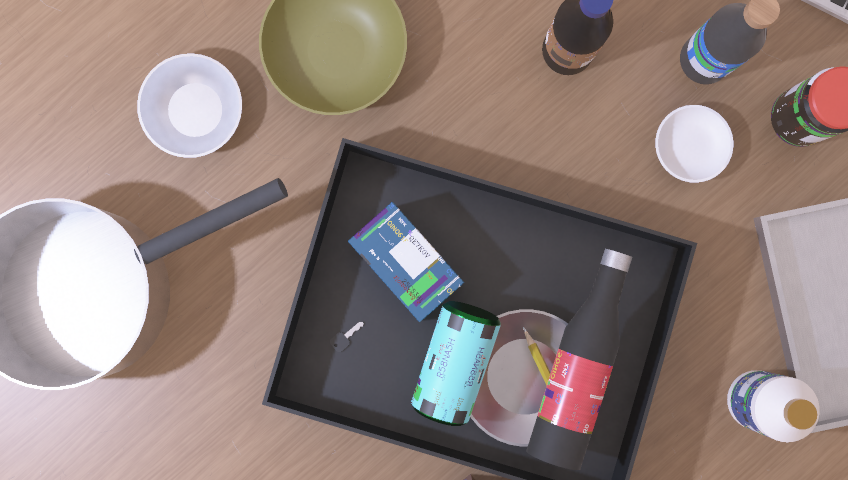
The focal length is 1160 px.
Operator: For this image, determine the depth of the can seen at column 455, row 363. (in feet)
Robot: Close to 4.0 feet.
Operator: is the pot seen at column 90, row 286 closer than 7 feet to the camera
True or false?
Robot: true
Operator: i need the depth for the spot at column 65, row 262
(in feet)
Robot: That's 4.3 feet.
Operator: What's the range from the camera to the bottle seen at column 727, row 40? (in feet)
Robot: Around 3.9 feet.
